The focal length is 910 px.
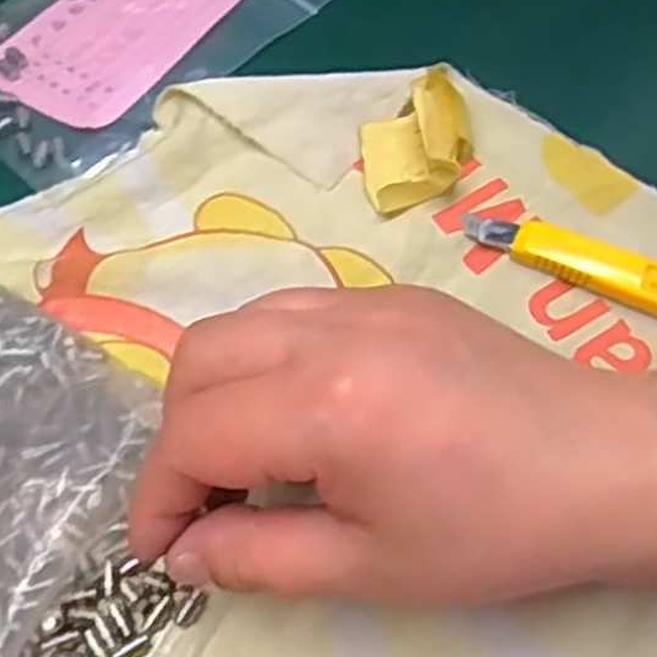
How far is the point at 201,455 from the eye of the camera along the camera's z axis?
215 mm

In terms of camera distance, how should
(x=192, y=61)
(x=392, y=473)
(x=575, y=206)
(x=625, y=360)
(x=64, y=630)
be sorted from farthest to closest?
(x=192, y=61), (x=575, y=206), (x=625, y=360), (x=64, y=630), (x=392, y=473)

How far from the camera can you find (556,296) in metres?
0.312

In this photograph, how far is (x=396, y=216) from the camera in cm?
33.0

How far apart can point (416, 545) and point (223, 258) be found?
0.143 m

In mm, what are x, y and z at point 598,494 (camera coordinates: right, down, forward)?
(62, 38, 210)

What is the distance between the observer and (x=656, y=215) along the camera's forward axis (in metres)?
0.325

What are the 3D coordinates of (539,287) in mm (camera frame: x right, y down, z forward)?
(74, -14, 315)

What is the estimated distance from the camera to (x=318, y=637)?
0.870 feet

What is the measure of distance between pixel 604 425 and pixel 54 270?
7.80 inches

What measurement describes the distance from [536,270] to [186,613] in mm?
156

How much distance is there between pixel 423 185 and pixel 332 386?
138 millimetres

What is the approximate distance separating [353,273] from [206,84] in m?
0.095

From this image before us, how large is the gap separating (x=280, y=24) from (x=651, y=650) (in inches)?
10.84

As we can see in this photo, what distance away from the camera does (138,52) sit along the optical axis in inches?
14.94

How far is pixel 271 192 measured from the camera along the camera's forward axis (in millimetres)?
344

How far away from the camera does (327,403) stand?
20.3 cm

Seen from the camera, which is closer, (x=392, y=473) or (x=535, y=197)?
(x=392, y=473)

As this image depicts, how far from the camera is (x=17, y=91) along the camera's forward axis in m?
0.370

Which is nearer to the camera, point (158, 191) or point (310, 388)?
point (310, 388)

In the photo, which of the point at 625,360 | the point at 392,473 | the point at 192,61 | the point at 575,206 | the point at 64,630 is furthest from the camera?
the point at 192,61

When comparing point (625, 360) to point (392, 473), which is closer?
point (392, 473)

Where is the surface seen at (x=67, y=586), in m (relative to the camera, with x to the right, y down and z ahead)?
(-0.072, 0.071, 0.274)
